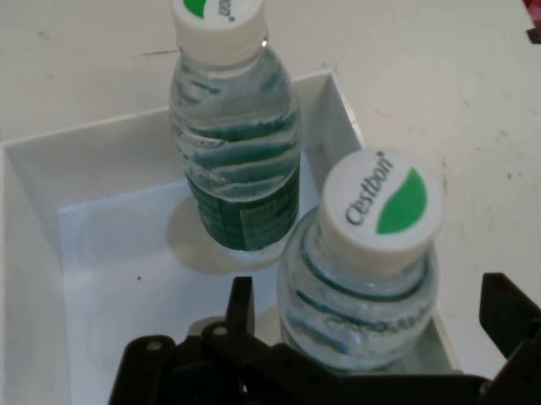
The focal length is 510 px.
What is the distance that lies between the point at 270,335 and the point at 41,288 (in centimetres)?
13.3

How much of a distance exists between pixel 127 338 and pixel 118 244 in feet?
0.21

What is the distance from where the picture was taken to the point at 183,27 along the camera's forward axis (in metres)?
0.17

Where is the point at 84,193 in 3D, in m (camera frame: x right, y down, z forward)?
(-0.125, -0.006, 0.345)

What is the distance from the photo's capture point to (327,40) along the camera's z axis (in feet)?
1.39

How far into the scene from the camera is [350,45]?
418 millimetres

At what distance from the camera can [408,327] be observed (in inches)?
6.87

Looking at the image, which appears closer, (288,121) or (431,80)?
(288,121)

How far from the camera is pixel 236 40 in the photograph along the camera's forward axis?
17.1 cm

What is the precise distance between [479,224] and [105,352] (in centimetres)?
24.9

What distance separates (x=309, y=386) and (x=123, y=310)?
240mm

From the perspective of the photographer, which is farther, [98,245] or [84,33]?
[84,33]

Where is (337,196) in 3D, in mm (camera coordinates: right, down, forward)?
(18, -2, 135)

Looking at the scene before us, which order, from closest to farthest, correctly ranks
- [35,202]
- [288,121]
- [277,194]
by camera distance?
[288,121] < [277,194] < [35,202]

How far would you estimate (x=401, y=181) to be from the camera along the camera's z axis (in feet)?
0.45

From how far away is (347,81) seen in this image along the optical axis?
401 mm

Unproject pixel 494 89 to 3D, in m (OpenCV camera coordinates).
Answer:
(0.169, -0.086, 0.390)

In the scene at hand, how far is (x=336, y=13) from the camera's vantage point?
0.44 metres

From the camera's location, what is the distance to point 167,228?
34.3 centimetres

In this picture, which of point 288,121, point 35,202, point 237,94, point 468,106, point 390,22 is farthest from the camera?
point 390,22

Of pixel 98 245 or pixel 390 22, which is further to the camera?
pixel 390 22

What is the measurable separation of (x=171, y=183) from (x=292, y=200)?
0.12 metres

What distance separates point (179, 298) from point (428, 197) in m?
0.22
